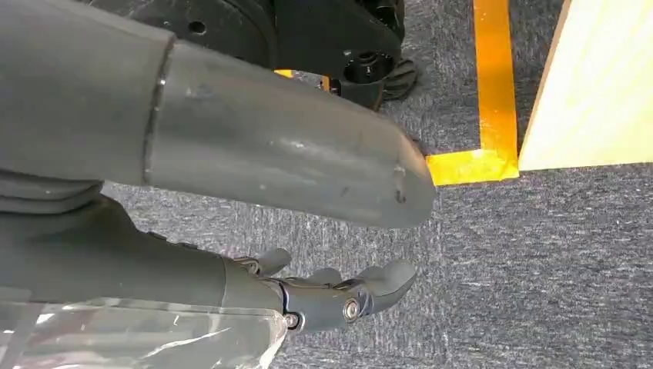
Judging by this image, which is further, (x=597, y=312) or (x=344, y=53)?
(x=597, y=312)

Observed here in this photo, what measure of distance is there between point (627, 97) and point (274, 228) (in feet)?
2.100

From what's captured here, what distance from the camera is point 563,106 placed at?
1.196 ft

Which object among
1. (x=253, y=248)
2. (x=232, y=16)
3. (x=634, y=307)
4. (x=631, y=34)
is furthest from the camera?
(x=253, y=248)

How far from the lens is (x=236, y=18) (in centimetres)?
19.3

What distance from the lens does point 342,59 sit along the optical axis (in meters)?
0.314

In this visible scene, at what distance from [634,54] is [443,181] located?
378 millimetres

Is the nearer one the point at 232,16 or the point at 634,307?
the point at 232,16

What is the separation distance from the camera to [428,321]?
0.596 m

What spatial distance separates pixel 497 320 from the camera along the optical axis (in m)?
0.553

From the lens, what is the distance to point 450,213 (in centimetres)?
62.4

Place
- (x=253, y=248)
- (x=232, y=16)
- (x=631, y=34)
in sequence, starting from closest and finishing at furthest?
(x=232, y=16) → (x=631, y=34) → (x=253, y=248)

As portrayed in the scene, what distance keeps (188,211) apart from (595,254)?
34.76 inches

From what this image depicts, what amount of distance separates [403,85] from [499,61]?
185mm

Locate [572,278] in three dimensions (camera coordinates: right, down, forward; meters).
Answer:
(0.389, 0.146, 0.523)

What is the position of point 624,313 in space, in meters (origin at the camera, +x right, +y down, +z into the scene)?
(0.441, 0.188, 0.489)

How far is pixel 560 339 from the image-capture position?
1.684ft

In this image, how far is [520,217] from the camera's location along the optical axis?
57.2cm

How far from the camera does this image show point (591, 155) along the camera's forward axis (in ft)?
1.647

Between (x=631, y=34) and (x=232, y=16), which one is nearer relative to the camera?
(x=232, y=16)

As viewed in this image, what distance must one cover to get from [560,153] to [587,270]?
0.191m

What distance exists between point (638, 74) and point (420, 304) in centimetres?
45.7

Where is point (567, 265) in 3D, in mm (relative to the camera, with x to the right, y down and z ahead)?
(385, 127, 530)
